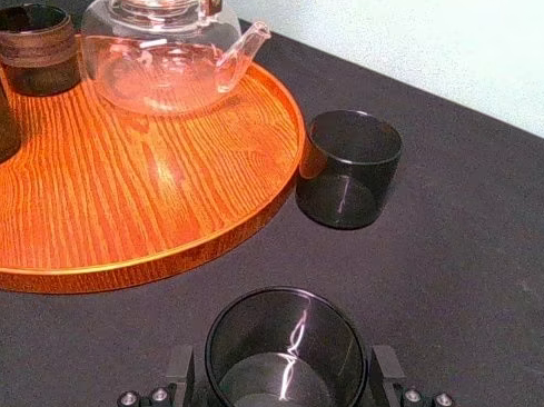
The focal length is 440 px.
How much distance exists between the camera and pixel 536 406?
0.221 meters

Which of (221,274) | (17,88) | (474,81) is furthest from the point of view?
(474,81)

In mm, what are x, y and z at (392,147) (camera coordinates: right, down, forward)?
(84, -39, 309)

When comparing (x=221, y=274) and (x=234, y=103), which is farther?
(x=234, y=103)

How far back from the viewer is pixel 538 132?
0.439 m

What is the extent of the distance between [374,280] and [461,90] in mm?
288

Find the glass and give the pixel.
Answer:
(287,344)

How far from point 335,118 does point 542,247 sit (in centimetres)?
17.5

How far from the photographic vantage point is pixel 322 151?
0.282 m

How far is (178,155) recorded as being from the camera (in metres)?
0.355

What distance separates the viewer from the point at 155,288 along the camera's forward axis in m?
0.259

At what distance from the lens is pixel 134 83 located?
0.365m

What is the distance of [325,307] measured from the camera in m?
0.193

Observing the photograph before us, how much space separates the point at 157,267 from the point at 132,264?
1.5 centimetres

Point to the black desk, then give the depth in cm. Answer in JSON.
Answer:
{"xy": [532, 289], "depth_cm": 28.2}

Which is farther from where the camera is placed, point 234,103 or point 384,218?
point 234,103

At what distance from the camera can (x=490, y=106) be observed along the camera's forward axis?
0.458 m

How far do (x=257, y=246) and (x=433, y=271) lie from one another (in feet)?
0.384

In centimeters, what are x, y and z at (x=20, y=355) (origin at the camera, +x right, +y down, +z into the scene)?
(-13.0, 7.9, 22.0)
